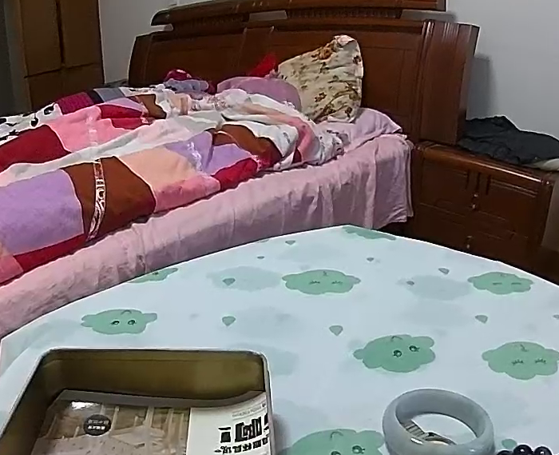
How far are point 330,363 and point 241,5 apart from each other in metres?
2.343

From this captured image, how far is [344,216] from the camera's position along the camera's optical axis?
146.3 cm

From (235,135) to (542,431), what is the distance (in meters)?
1.241

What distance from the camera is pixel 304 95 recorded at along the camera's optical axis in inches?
71.82

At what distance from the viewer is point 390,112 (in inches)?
73.07

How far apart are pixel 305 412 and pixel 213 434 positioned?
6.4cm

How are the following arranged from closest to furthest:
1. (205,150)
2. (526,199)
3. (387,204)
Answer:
(205,150) < (526,199) < (387,204)

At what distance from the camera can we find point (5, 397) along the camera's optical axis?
0.305 metres

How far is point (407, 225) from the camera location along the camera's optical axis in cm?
181.5

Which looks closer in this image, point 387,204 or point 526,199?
point 526,199

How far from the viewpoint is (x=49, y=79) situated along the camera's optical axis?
3.082 meters

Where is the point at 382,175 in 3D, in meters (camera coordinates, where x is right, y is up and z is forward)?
(0.339, 0.179, 1.604)

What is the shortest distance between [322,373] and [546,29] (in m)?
1.820

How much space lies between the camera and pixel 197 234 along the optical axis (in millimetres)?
1070

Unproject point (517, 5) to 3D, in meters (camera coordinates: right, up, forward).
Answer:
(0.911, 0.909, 1.623)

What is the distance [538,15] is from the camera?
158.3 centimetres

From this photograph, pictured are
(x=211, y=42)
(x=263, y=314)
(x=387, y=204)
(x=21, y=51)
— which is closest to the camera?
(x=263, y=314)

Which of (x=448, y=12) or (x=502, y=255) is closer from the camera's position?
(x=502, y=255)

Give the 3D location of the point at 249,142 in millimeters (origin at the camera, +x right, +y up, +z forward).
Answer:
(-83, 245, 1399)

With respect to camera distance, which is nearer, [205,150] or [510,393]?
[510,393]

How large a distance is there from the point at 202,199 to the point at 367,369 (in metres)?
0.871

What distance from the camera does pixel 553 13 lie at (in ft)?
5.066

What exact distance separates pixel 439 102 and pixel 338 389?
162.5 cm
